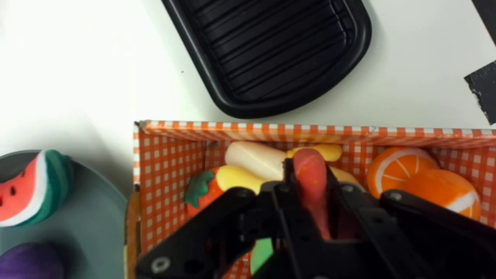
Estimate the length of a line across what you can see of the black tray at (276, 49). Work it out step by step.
Real span ≈ 15.1 cm
Edge pixels: (192, 59), (360, 59)
Span in pixels = 360 - 192 = 168 px
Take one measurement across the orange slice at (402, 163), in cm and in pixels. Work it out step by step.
Real span ≈ 5.3 cm
Edge pixels: (367, 183), (426, 151)
Span in pixels = √((426 - 367)² + (183 - 151)²) = 67 px
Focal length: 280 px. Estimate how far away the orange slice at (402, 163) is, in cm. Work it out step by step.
Depth = focal length × real span / span in pixels = 280 × 5.3 / 67 = 22.1 cm
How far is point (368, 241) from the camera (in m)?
0.090
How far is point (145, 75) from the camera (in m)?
0.308
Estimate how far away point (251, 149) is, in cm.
25.3
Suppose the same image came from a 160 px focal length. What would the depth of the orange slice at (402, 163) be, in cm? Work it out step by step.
Depth = focal length × real span / span in pixels = 160 × 5.3 / 67 = 12.7 cm
